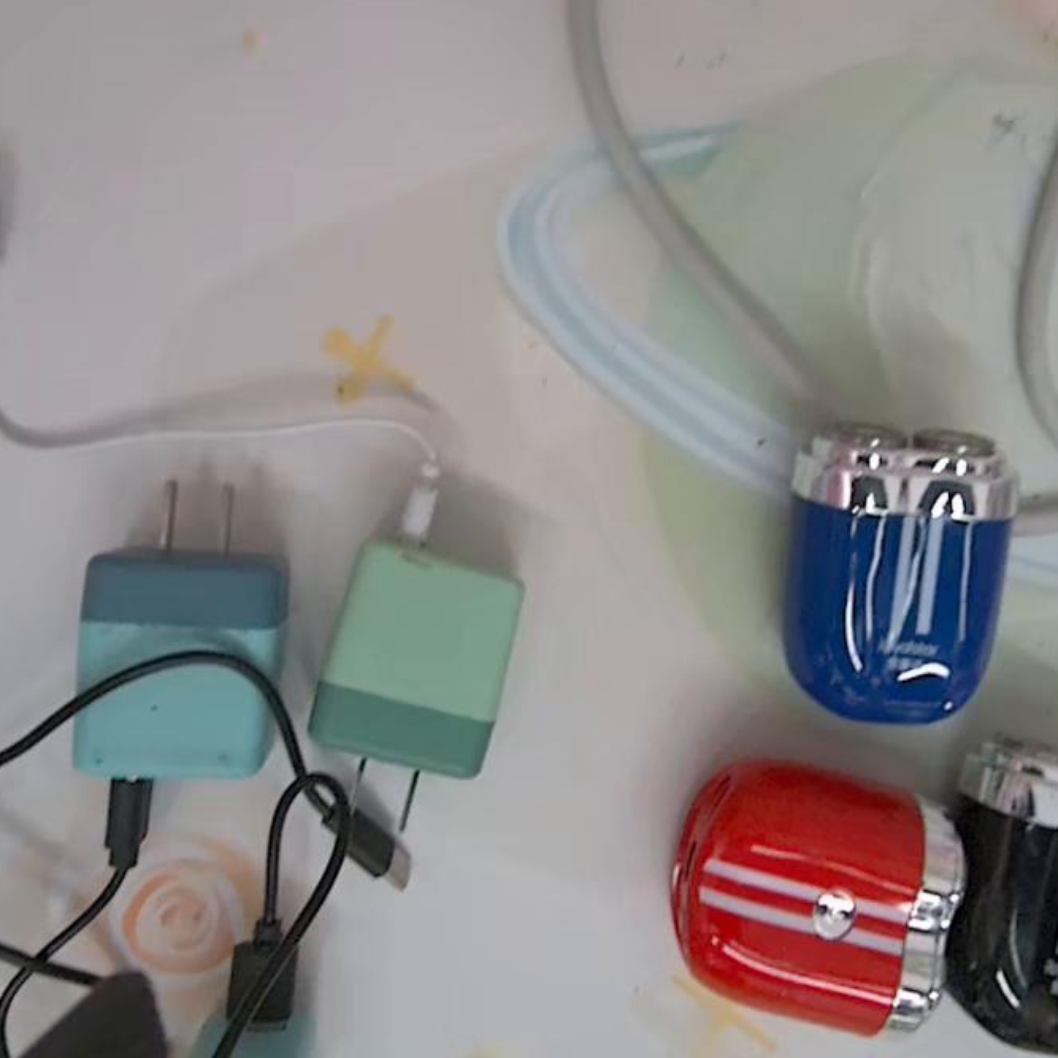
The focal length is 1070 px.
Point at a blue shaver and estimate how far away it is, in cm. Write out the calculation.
Location: (906, 506)
Endpoints: (885, 723), (908, 435)
Span in the image = sqrt((908 - 885)**2 + (723 - 435)**2) = 289 px
Physical span ~ 6.8 cm
Distance = focal length * physical span / span in the image = 1070 * 6.8 / 289 = 25.2 cm
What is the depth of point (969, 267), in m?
0.312
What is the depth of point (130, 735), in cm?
23.3
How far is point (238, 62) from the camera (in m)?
0.272
